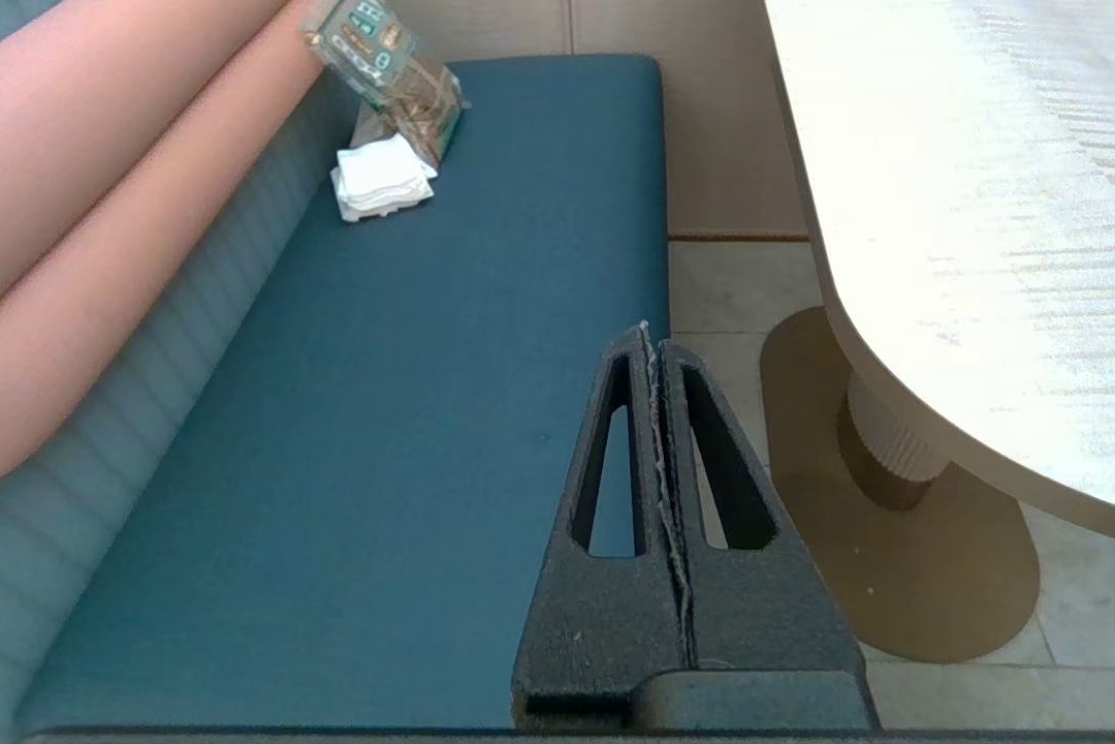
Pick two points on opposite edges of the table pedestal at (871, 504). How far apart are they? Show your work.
Physical span ≈ 57.8 cm
Endpoints: (764, 398), (1008, 640)
Span in pixels = √((1008 - 764)² + (640 - 398)²) = 344 px
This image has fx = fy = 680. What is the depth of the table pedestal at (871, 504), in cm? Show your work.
Depth = focal length · physical span / span in pixels = 680 · 57.8 / 344 = 114.3 cm
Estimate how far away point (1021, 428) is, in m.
0.32
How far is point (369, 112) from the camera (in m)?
1.18
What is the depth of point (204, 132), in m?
0.76
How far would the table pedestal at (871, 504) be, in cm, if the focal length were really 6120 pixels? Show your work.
Depth = focal length · physical span / span in pixels = 6120 · 57.8 / 344 = 1028.3 cm
